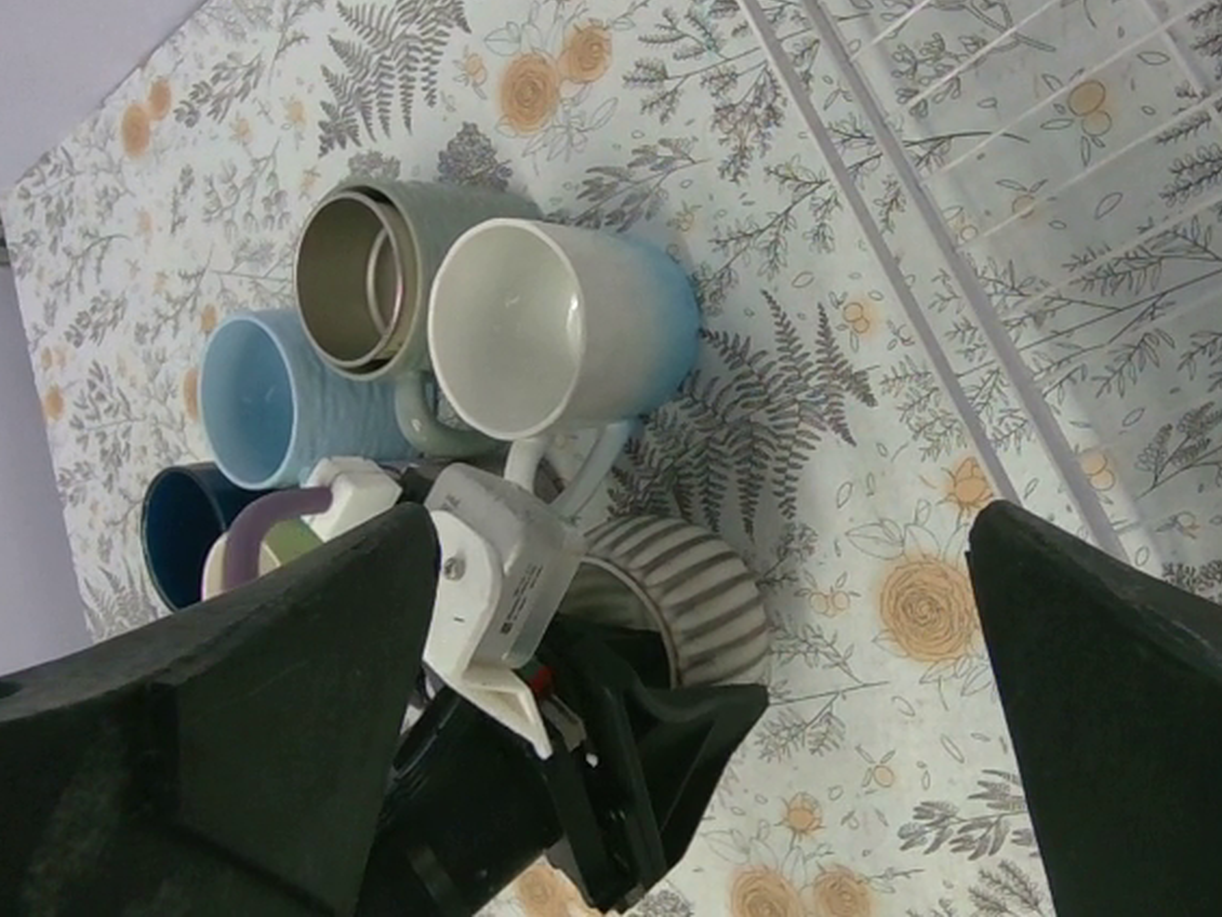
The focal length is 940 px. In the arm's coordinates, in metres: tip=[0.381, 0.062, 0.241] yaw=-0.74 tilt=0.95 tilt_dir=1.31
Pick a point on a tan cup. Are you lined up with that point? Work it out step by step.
Tan cup: at (383, 226)
Going straight down, the gripper lands at: (1053, 423)
Gap right in the picture ≈ -0.276 m
Gap up in the picture ≈ 0.084 m
Picture right, in the arm's axes = (cos(yaw), sin(yaw)) = (cos(-0.74), sin(-0.74)) = (0.738, -0.674)
Picture up, in the arm's axes = (-sin(yaw), cos(yaw)) = (0.674, 0.738)
Move = gap right × picture right + gap up × picture up = -0.276 × (0.738, -0.674) + 0.084 × (0.674, 0.738) = (-0.147, 0.248) m
Target = tip + move = (0.381, 0.062) + (-0.147, 0.248) = (0.234, 0.310) m
Distance to move = √((-0.147)² + 0.248²) = 0.288 m
Lined up (within 0.02 m)? 0.288 ≥ 0.02, so no
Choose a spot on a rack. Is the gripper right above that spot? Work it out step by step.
Rack: at (1212, 94)
Going straight down, the gripper lands at: (1053, 423)
Gap right in the picture ≈ 0.049 m
Gap up in the picture ≈ 0.112 m
Picture right, in the arm's axes = (cos(yaw), sin(yaw)) = (cos(-0.74), sin(-0.74)) = (0.738, -0.674)
Picture up, in the arm's axes = (-sin(yaw), cos(yaw)) = (0.674, 0.738)
Move = gap right × picture right + gap up × picture up = 0.049 × (0.738, -0.674) + 0.112 × (0.674, 0.738) = (0.112, 0.050) m
Target = tip + move = (0.381, 0.062) + (0.112, 0.050) = (0.493, 0.112) m
Distance to move = √(0.112² + 0.050²) = 0.123 m
Lined up (within 0.02 m)? 0.123 ≥ 0.02, so no
